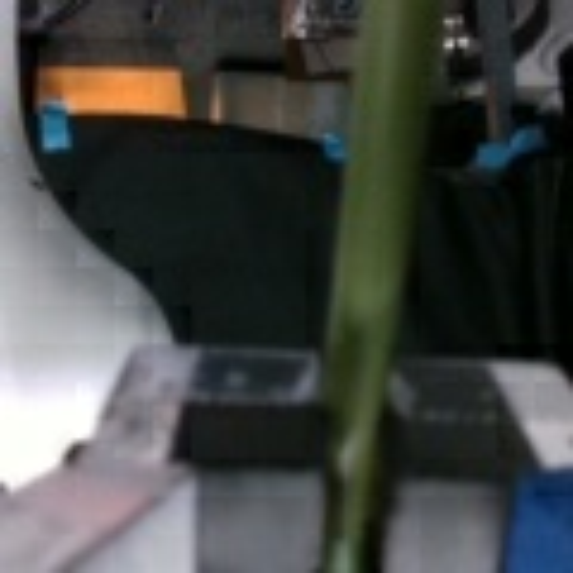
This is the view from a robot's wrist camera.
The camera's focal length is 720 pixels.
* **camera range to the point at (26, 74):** 1.8m
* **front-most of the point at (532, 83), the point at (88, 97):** The point at (532, 83)
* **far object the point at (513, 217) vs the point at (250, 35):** The point at (250, 35)
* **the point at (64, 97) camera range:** 2.1m
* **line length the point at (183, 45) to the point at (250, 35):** 0.2m
